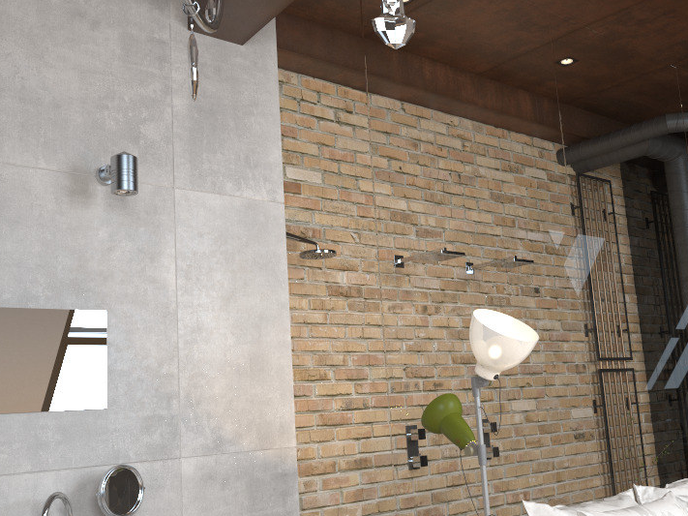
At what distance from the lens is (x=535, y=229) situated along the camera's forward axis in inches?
168

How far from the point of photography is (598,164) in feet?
15.7

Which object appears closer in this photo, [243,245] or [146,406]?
[146,406]

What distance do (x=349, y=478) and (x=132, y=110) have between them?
2204mm

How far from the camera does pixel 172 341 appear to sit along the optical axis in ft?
11.8

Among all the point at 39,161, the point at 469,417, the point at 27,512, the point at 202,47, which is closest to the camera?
the point at 27,512

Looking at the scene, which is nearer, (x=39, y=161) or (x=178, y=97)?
(x=39, y=161)

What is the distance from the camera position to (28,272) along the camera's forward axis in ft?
10.7

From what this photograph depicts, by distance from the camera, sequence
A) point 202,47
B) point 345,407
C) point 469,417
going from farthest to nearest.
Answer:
point 345,407, point 202,47, point 469,417

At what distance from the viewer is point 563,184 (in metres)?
4.51

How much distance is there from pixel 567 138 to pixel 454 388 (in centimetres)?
170

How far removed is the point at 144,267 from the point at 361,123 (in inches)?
77.8

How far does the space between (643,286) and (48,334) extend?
127 inches

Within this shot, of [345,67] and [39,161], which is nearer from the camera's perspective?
[39,161]

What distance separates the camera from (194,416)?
3.59m

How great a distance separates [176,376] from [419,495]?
1.10 metres

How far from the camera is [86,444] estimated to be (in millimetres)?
3286

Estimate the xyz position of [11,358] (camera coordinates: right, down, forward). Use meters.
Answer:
(-1.19, 0.36, 3.17)

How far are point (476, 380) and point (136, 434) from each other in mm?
1341

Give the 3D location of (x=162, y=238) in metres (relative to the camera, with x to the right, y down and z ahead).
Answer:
(-0.76, -0.08, 3.65)

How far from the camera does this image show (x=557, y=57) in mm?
4699

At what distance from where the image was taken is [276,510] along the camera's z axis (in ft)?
12.3

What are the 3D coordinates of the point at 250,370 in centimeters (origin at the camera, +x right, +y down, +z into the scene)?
(-41, 49, 380)
